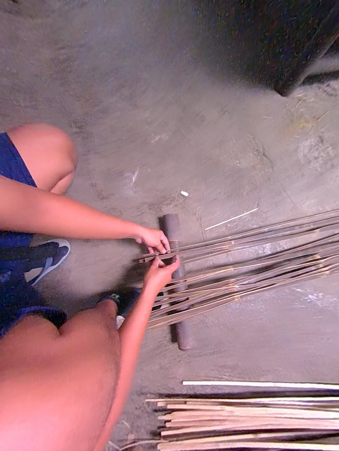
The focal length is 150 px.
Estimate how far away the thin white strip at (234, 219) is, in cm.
68.4
